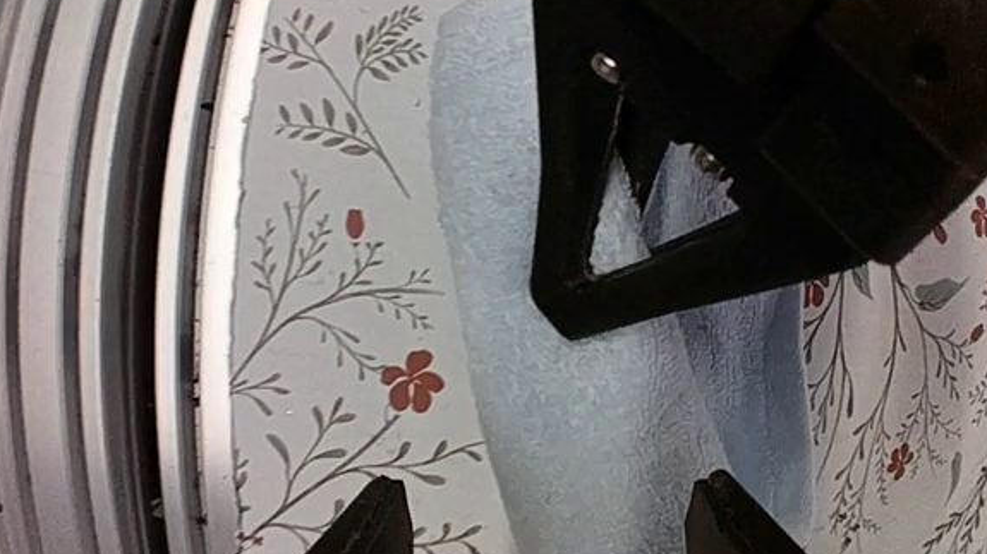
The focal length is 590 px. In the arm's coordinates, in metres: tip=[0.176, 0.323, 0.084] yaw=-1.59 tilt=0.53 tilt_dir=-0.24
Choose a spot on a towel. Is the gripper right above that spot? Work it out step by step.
Towel: at (601, 426)
Going straight down, the gripper lands at: (529, 440)
Offset right in the image ~ 0.016 m
Offset up in the image ~ 0.004 m
Image right, in the arm's axes = (cos(yaw), sin(yaw)) = (cos(-1.59), sin(-1.59)) = (-0.019, -1.000)
Image up, in the arm's axes = (-sin(yaw), cos(yaw)) = (1.000, -0.019)
Move = offset right * image right + offset up * image up = 0.016 * (-0.019, -1.000) + 0.004 * (1.000, -0.019) = (0.004, -0.016) m
Goal = tip + move = (0.176, 0.323) + (0.004, -0.016) = (0.180, 0.307) m
Distance to move = sqrt(0.004**2 + (-0.016)**2) = 0.016 m
Lined up (within 0.02 m)? 0.016 < 0.02, so yes
